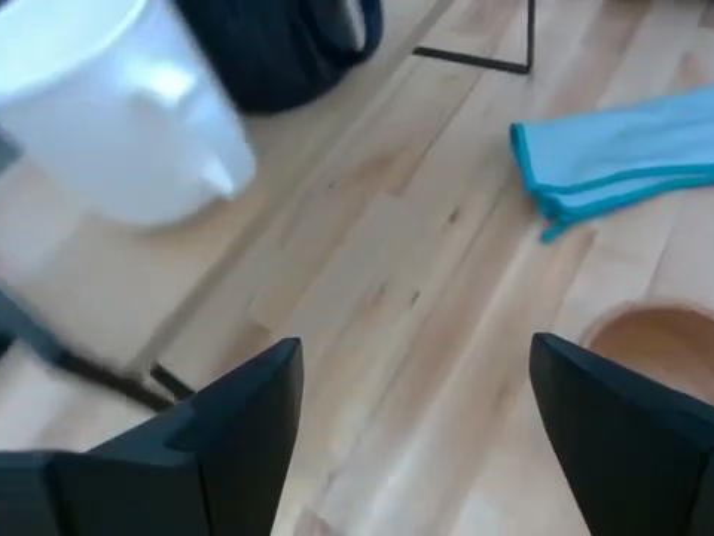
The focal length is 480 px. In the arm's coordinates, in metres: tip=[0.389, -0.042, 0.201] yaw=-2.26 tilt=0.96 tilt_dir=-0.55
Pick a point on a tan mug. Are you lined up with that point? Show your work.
Tan mug: at (684, 358)
Going straight down, the gripper lands at: (460, 504)
Error right in the image ≈ 0.130 m
Error up in the image ≈ 0.062 m
Image right, in the arm's axes = (cos(yaw), sin(yaw)) = (cos(-2.26), sin(-2.26)) = (-0.636, -0.772)
Image up, in the arm's axes = (-sin(yaw), cos(yaw)) = (0.772, -0.636)
Move = error right × image right + error up × image up = 0.130 × (-0.636, -0.772) + 0.062 × (0.772, -0.636) = (-0.035, -0.140) m
New position = tip + move = (0.389, -0.042) + (-0.035, -0.140) = (0.354, -0.182) m
Distance to move = √((-0.035)² + (-0.140)²) = 0.144 m
Lined up (within 0.02 m)? 0.144 ≥ 0.02, so no
